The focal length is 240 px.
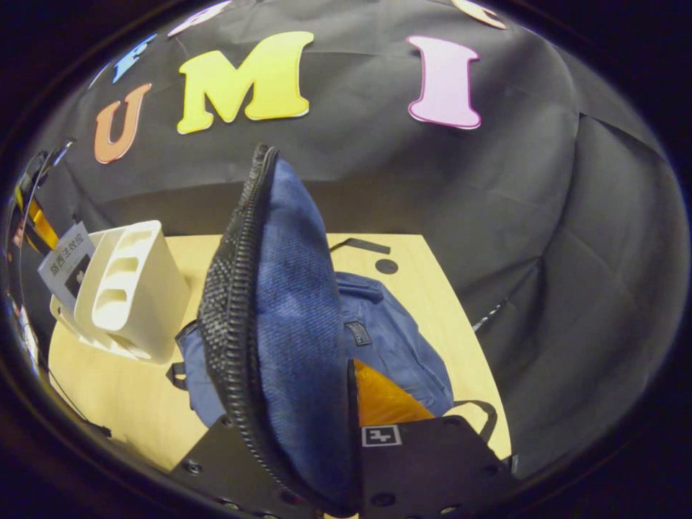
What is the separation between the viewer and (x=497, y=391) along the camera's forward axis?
298mm

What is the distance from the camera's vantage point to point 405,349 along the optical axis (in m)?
0.337

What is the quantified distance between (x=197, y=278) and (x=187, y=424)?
0.394 metres

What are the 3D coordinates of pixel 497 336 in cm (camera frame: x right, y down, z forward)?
(60.3, 32.2, 75.1)

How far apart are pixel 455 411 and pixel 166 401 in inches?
19.56

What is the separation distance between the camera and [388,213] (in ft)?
2.057

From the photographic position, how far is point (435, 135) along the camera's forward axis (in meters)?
0.473

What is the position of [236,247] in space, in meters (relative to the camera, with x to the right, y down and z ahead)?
(-0.031, -0.005, 0.064)

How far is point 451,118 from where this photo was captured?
0.431 m

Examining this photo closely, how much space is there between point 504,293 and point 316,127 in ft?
2.903

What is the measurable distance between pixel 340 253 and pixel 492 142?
1.773ft

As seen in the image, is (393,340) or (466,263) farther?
(466,263)

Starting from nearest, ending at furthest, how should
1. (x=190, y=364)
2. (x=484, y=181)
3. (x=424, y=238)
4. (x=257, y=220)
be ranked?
(x=257, y=220)
(x=190, y=364)
(x=484, y=181)
(x=424, y=238)

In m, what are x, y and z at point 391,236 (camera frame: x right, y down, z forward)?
(0.133, -0.080, 0.689)

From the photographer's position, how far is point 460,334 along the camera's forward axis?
0.413m

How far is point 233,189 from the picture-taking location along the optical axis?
557 millimetres

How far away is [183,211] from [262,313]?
2.391 feet

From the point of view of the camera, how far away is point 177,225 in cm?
62.1

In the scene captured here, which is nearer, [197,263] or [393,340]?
[393,340]

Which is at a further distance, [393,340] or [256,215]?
[393,340]

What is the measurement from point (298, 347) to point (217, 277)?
0.032 metres

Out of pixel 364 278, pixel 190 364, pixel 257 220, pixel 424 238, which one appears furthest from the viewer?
pixel 424 238

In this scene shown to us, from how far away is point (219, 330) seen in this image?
0.169ft
